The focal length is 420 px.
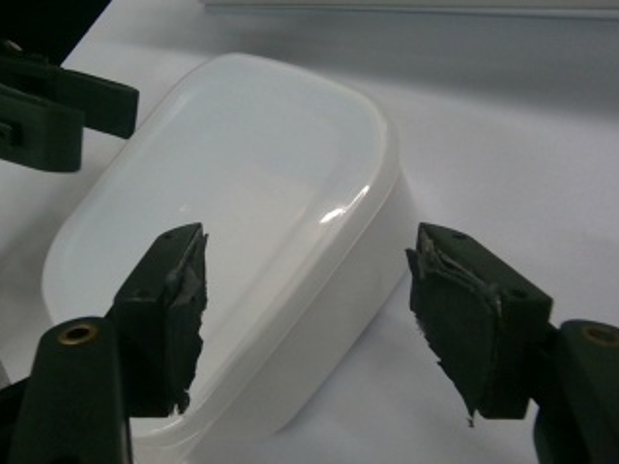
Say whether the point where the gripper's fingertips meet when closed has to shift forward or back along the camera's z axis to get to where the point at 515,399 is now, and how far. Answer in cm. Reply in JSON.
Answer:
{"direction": "back", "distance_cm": 3.7}

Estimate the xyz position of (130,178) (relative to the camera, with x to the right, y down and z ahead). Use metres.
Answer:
(-0.072, -0.021, 0.163)

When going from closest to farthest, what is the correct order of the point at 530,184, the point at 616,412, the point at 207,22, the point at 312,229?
1. the point at 616,412
2. the point at 312,229
3. the point at 530,184
4. the point at 207,22

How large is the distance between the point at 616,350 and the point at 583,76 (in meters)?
0.140

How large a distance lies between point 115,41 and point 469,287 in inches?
16.10

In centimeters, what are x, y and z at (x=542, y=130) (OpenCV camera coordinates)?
(8.8, -3.9, 16.7)

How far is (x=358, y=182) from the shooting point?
0.115 metres

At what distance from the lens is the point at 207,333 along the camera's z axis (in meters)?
0.115

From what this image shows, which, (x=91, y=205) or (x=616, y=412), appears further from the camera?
(x=91, y=205)

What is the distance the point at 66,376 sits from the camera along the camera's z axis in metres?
0.054

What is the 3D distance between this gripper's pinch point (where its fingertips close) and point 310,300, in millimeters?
12

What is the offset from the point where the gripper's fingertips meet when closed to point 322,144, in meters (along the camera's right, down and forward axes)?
(0.004, -0.033, 0.014)

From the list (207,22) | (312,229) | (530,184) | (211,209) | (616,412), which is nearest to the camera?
(616,412)

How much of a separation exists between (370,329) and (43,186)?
0.961 ft

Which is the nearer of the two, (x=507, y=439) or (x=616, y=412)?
(x=616, y=412)

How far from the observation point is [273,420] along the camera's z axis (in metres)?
0.155

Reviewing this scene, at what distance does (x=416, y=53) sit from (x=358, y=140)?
114 mm

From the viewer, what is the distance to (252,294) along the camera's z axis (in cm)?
11.4

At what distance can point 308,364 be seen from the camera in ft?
0.506

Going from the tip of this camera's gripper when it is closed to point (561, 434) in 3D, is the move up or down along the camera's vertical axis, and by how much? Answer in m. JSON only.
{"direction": "down", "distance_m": 0.024}

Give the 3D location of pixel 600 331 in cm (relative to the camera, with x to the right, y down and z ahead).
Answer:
(4.6, 1.6, 7.1)

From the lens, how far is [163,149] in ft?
0.528

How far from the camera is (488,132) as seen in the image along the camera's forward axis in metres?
0.175

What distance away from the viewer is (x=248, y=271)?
0.118 metres

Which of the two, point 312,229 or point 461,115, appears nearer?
point 312,229

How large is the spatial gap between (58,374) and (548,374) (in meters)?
0.074

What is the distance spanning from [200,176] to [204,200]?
0.011 m
